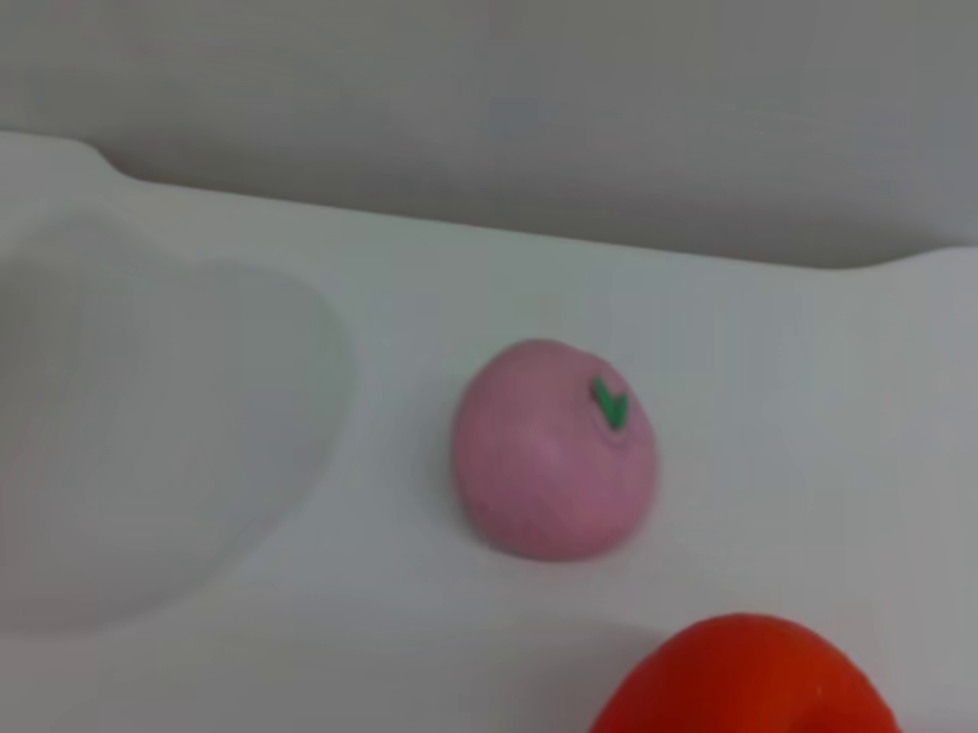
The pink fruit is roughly 6.1 cm across.
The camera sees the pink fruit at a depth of 25.5 cm.
